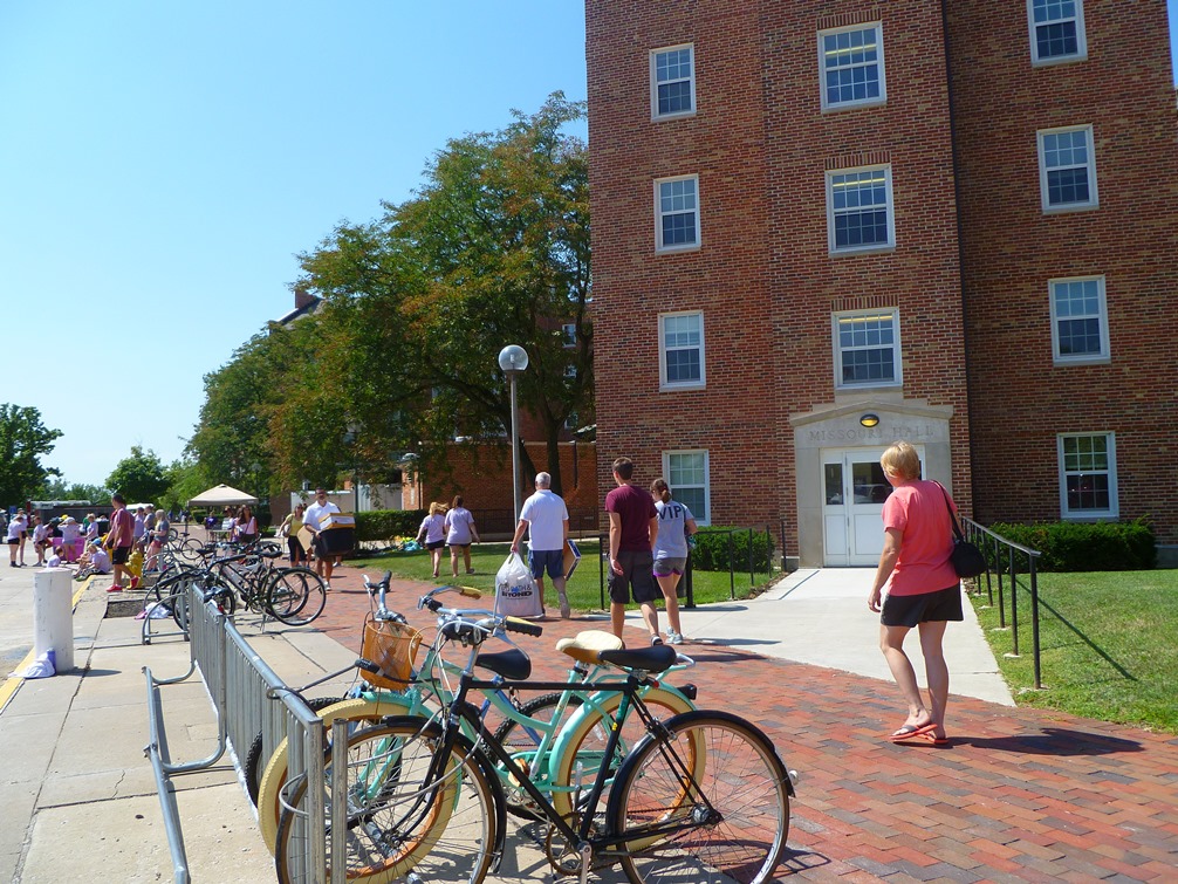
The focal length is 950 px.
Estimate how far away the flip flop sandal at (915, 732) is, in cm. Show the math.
Edge pixels: (889, 736), (934, 725)
Real size ≈ 26.2 cm
Apparent size = √((934 − 889)² + (736 − 725)²) = 46 px
Depth = focal length × real size ÷ apparent size = 950 × 26.2 ÷ 46 = 541.1 cm
